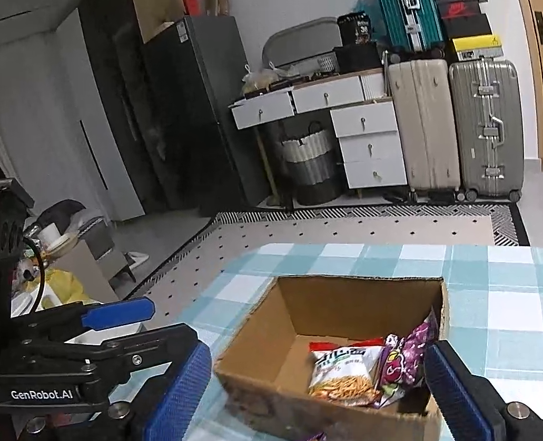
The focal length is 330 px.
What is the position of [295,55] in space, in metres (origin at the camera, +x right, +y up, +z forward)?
(0.135, 1.195, 2.111)

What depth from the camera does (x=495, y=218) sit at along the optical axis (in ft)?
4.444

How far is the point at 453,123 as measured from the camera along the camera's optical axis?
1.478 meters

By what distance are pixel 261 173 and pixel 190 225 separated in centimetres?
71.4

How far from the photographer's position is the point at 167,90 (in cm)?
229.4

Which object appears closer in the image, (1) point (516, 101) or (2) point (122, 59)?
(1) point (516, 101)

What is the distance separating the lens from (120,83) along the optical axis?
258.0cm

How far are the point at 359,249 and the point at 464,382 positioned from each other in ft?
1.795

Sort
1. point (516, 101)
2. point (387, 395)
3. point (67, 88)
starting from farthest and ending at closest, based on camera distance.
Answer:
point (67, 88)
point (516, 101)
point (387, 395)

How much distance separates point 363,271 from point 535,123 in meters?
2.017

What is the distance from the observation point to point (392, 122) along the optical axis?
5.463ft

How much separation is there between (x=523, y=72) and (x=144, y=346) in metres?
2.351

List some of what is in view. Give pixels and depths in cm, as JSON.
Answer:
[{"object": "open cardboard box", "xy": [335, 419], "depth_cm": 21.9}, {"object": "noodle snack bag", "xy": [343, 374], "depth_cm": 29.6}, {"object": "purple snack bag", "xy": [401, 361], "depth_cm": 27.5}]

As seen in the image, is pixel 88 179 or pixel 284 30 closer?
pixel 284 30

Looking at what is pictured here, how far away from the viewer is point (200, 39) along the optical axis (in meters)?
1.993

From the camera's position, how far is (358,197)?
80.97 inches

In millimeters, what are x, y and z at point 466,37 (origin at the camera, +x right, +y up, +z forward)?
(993, 1051, 1316)

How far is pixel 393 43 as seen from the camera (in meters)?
1.499
